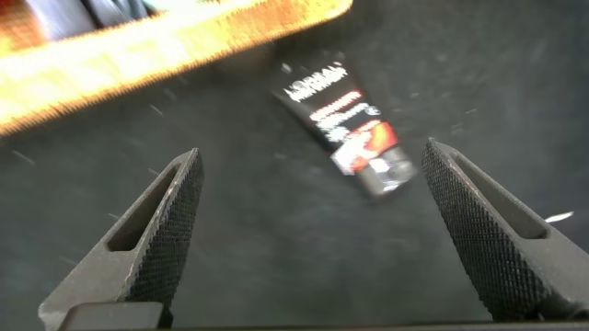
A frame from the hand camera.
The tube: how long (cm)? Tell me briefly.
Answer:
I make the tube about 13.4 cm.
Ignore everything else; how wide is the tube (cm)? Tell me briefly.
Answer:
About 5.2 cm across.
Tell me the distance between the camera and the tube. (in cm) Tell me briefly.
Answer:
It's roughly 25.5 cm from the lens.
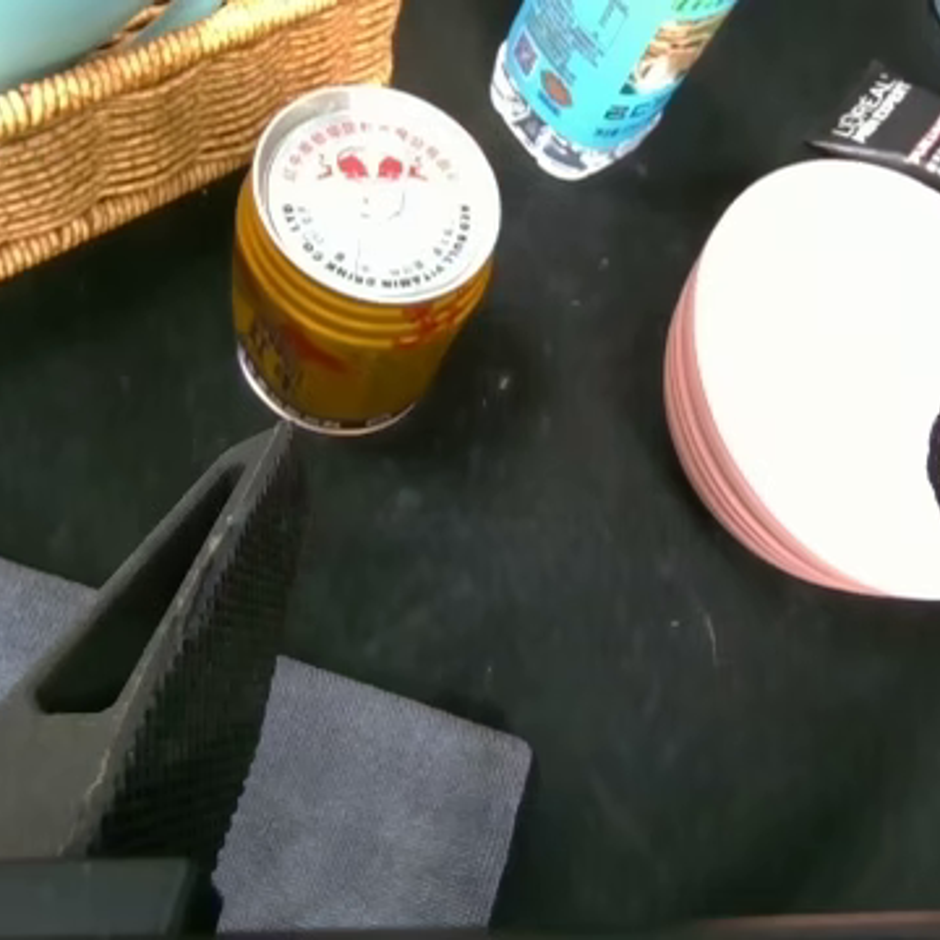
Ignore everything else; how wide is the can @ (372, 207) (cm)? Tell me briefly.
Answer:
About 6.0 cm across.
Tell me the distance between the camera and the black tube. (in cm) Tell me briefly.
Answer:
It's roughly 37.8 cm from the lens.
